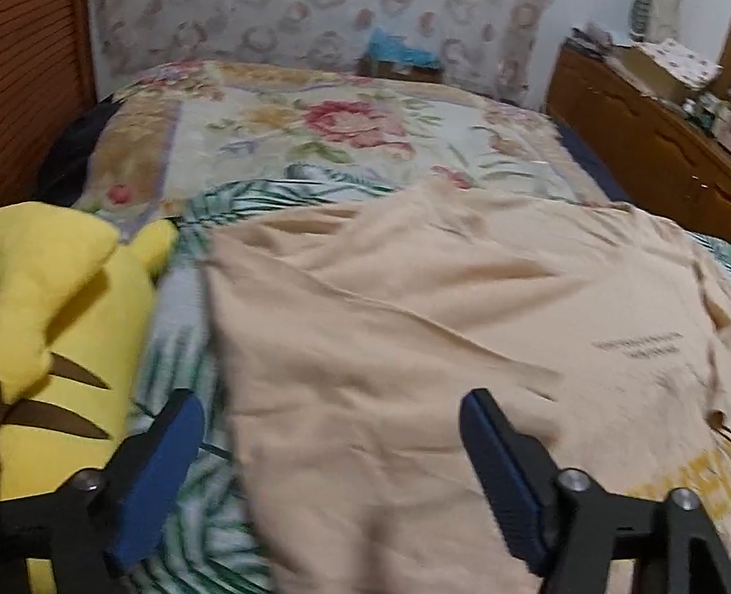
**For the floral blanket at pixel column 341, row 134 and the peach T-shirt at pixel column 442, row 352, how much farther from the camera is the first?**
73.7 cm

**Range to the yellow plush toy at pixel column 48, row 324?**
24.6 cm

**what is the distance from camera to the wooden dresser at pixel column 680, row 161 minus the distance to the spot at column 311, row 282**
100.2 cm

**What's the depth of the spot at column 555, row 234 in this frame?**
30.0 cm

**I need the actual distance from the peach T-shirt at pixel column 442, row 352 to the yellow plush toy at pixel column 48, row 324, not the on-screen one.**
27.3 cm

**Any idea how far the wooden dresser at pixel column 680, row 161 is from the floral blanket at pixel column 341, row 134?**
130.1 cm

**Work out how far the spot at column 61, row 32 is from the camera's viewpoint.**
60.8 cm

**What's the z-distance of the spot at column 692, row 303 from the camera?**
28.5 cm

